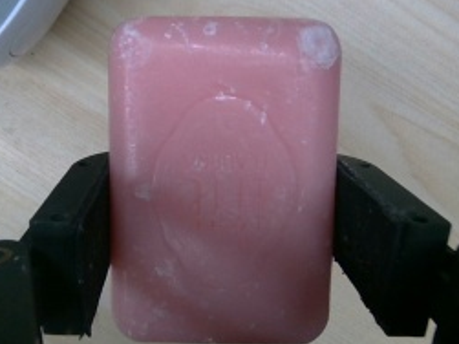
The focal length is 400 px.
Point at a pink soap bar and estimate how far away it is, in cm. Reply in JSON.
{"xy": [225, 83], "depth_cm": 8.1}
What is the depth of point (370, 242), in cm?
7.8
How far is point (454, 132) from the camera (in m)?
0.18
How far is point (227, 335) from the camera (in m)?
0.09
